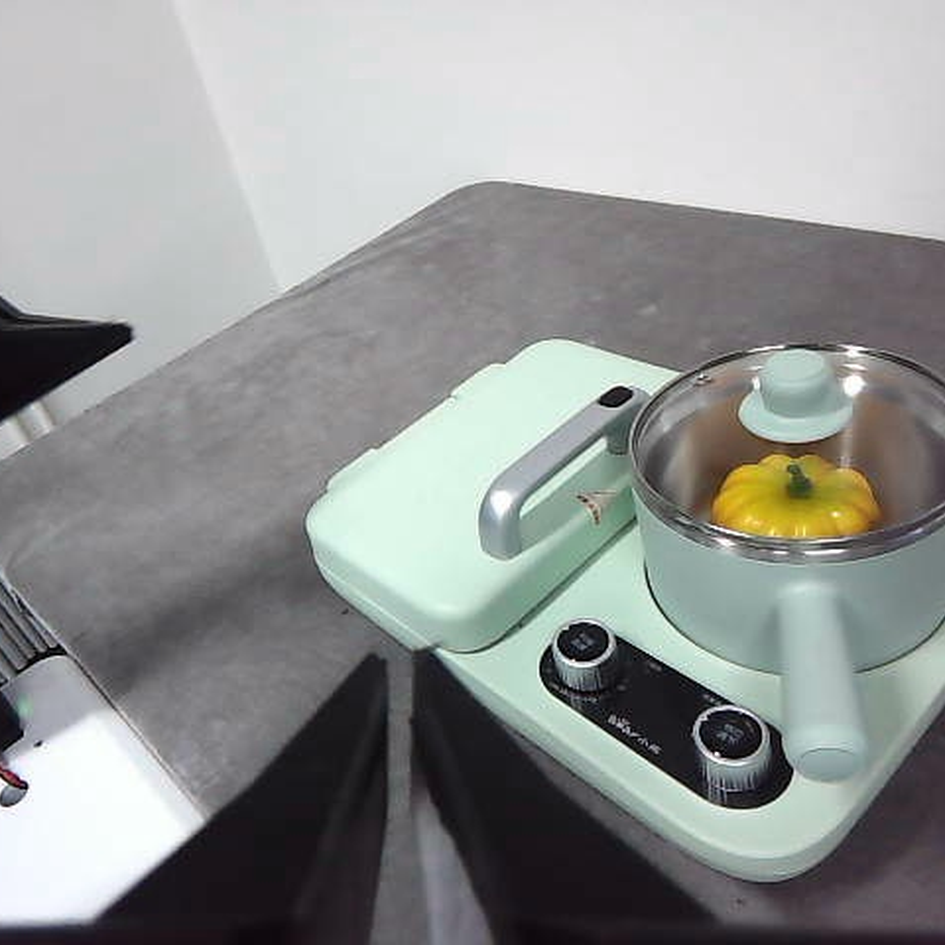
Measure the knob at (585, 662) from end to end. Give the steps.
Real size ~ 3.7 cm
Endpoints: (585, 621), (585, 692)
Apparent size = 692 - 621 = 71 px
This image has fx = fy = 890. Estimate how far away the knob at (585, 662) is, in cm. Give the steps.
Distance = focal length * real size / apparent size = 890 * 3.7 / 71 = 46.4 cm
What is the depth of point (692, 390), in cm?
48.7
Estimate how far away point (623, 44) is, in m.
0.95
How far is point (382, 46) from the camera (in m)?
1.23
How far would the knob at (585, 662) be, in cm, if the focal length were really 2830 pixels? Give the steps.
Distance = focal length * real size / apparent size = 2830 * 3.7 / 71 = 147.5 cm
